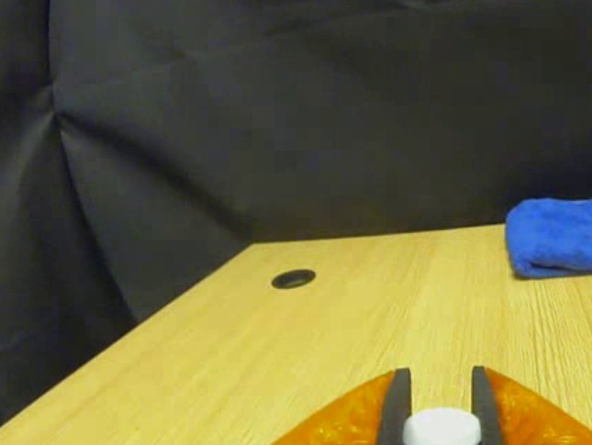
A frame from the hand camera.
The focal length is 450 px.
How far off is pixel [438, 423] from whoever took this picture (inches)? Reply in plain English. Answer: The scene depth at pixel [438, 423] is 4.2 inches.
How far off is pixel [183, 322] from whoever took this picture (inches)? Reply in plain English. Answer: The scene depth at pixel [183, 322] is 19.5 inches.
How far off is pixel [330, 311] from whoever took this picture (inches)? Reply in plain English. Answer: The scene depth at pixel [330, 311] is 17.8 inches.
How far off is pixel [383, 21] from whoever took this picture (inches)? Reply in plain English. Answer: The scene depth at pixel [383, 21] is 19.7 inches.
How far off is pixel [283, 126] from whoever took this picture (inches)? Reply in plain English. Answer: The scene depth at pixel [283, 126] is 24.7 inches.
